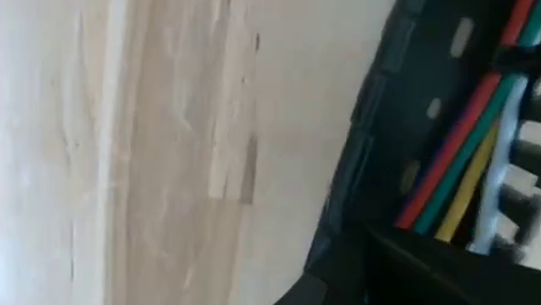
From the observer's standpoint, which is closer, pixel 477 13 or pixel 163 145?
pixel 477 13

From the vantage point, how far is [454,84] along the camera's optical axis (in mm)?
130

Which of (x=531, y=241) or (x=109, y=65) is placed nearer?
(x=531, y=241)

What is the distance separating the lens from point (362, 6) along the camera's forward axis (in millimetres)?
138

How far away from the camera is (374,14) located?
0.138 metres

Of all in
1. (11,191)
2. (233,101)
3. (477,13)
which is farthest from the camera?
(11,191)

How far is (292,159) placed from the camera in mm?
151

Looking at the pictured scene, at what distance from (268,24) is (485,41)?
2.94 inches

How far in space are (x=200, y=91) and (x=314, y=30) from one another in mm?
47

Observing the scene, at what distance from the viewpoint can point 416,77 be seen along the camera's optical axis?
0.437 feet

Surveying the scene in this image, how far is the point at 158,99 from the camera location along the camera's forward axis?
0.158 m

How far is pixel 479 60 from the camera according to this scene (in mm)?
127

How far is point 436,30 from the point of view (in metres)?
0.130

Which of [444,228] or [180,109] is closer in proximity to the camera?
[444,228]

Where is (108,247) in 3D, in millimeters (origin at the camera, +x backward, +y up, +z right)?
(-171, -39, -65)

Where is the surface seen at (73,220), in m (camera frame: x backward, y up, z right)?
(-0.172, -0.028, -0.079)

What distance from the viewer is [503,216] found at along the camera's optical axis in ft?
0.434

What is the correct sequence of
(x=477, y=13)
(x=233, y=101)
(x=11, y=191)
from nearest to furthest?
(x=477, y=13)
(x=233, y=101)
(x=11, y=191)

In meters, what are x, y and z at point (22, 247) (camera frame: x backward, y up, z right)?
(-0.178, -0.040, -0.102)

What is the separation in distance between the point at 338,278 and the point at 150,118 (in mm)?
112

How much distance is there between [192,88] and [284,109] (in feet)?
0.115

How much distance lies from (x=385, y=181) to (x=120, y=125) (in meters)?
0.102

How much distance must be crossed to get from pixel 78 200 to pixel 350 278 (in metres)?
0.135
